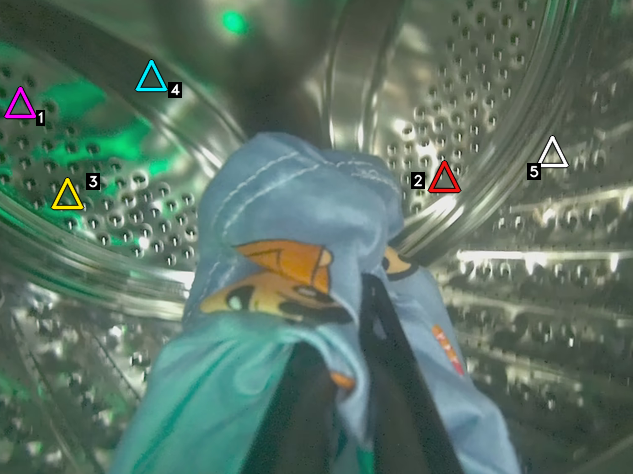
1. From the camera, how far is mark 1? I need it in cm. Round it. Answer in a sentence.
The z-distance from the camera to mark 1 is 30 centimeters.
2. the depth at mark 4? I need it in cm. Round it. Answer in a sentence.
Mark 4 sits 31 centimeters from the camera.
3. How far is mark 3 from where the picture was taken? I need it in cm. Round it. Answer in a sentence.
From the lens, mark 3 is about 33 centimeters away.
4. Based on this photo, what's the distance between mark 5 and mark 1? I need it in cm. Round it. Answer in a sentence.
The straight-line distance between mark 5 and mark 1 is 39 centimeters.
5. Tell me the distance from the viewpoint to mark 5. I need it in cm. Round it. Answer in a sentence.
The distance from the camera to mark 5 is 31 centimeters.
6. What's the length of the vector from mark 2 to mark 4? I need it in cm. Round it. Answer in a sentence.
A straight line from mark 2 to mark 4 would be 24 centimeters long.
